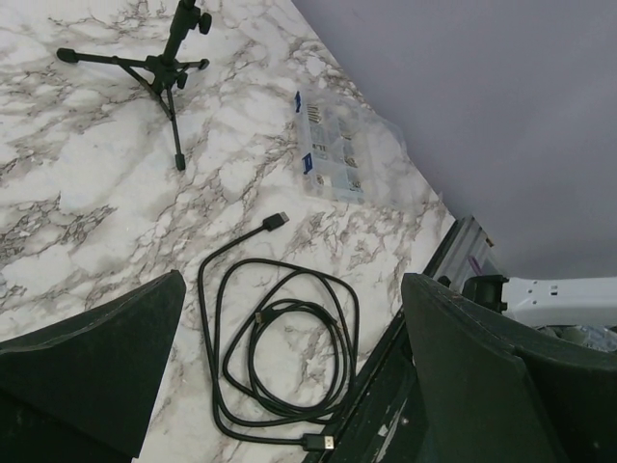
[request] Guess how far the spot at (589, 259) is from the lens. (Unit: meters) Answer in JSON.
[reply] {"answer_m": 0.759}
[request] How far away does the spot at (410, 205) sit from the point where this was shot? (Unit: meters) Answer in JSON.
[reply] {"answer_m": 0.751}
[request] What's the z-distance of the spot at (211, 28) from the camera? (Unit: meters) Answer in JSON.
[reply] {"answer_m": 0.618}
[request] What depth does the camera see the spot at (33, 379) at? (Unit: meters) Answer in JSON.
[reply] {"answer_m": 0.067}
